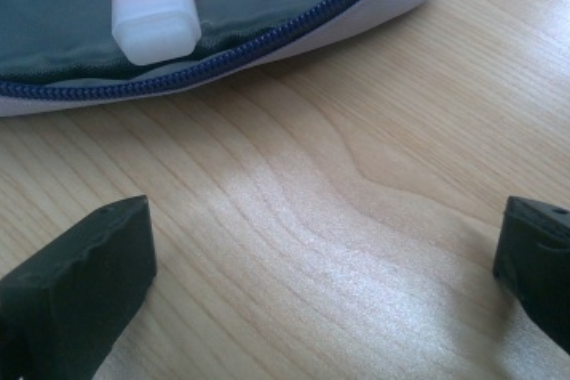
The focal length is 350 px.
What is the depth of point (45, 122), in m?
0.12
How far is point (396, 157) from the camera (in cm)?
11.3
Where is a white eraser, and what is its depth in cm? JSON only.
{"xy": [155, 21], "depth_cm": 10.2}
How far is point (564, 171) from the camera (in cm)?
11.0
